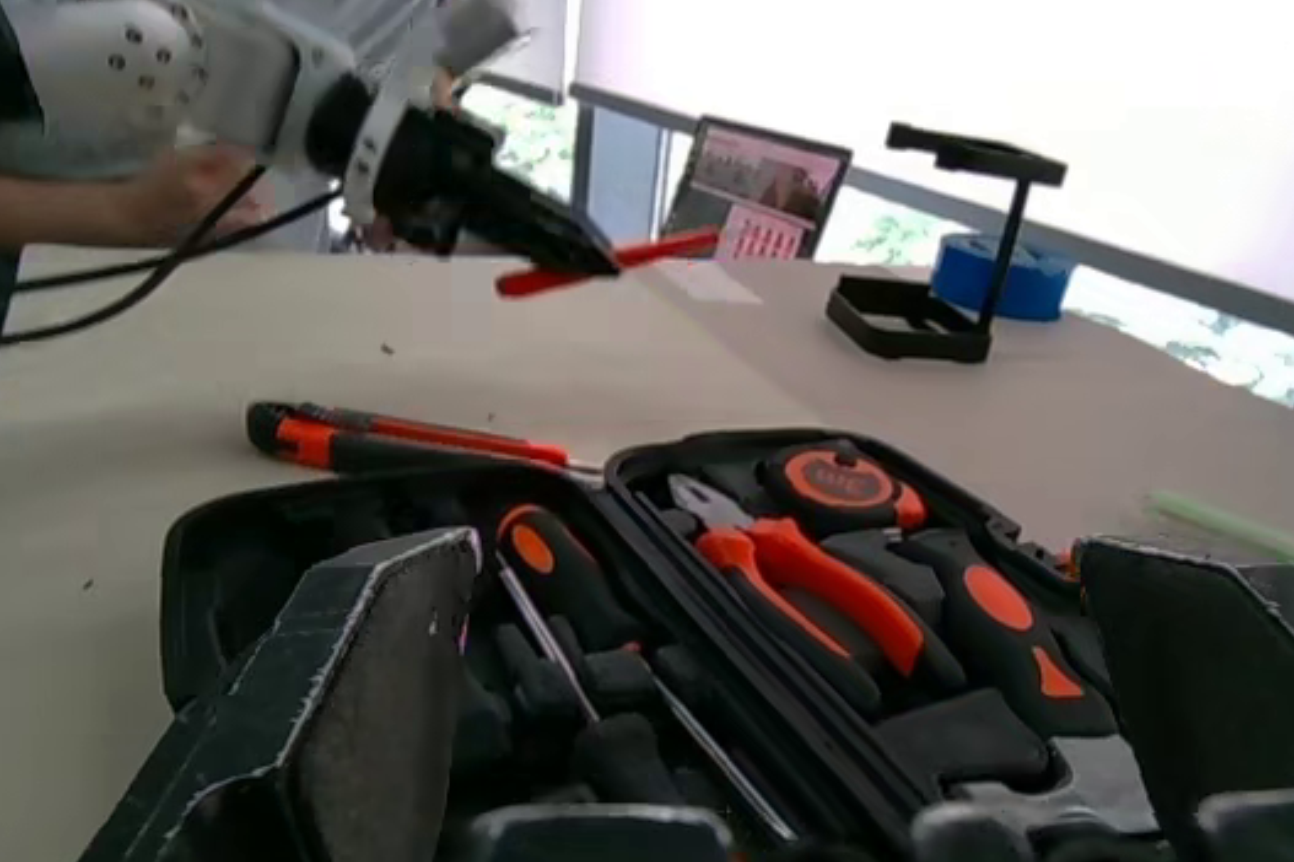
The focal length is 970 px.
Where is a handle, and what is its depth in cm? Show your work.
Position in the image: (561, 573)
Endpoints: (539, 602), (595, 563)
Size in pixels = √((595 − 539)² + (602 − 563)²) = 68 px
Actual size ≈ 2.3 cm
Distance = focal length × actual size / size in pixels = 970 × 2.3 / 68 = 32.8 cm
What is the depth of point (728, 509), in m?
0.372
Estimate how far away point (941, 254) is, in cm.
77.8
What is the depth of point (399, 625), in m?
0.077
